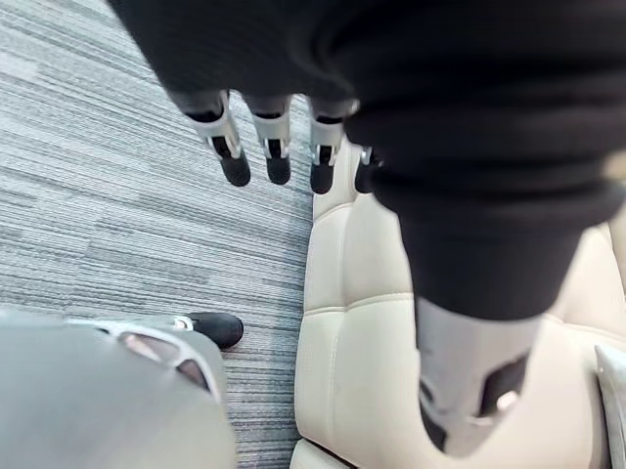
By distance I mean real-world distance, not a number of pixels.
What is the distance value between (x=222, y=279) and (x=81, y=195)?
27.5 cm

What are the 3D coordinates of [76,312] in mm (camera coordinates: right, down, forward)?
(-382, 107, 465)

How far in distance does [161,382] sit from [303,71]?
6.62 inches

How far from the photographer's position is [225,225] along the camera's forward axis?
601 mm

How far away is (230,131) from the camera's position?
0.128m

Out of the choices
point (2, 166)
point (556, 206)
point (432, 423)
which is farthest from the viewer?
point (2, 166)

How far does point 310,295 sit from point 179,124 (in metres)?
0.445

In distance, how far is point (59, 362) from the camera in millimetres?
127

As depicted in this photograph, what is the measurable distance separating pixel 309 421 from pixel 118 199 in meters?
0.501

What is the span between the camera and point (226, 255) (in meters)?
0.586

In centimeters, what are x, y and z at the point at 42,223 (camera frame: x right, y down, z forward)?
(-44.8, -3.4, 47.7)

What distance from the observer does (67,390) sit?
120 millimetres

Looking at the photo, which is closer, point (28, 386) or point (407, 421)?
point (28, 386)

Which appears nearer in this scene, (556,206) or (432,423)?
(556,206)

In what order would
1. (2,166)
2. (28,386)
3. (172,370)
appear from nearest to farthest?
(28,386), (172,370), (2,166)

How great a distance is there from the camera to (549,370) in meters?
0.292

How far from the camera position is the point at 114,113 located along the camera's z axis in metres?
0.568

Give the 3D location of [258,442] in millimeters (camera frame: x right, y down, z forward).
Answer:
(-110, 353, 528)

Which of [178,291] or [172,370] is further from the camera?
[178,291]

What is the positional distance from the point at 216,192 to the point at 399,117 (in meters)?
0.615

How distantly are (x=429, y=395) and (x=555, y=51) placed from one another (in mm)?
72

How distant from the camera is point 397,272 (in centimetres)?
37.2

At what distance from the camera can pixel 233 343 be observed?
548 millimetres
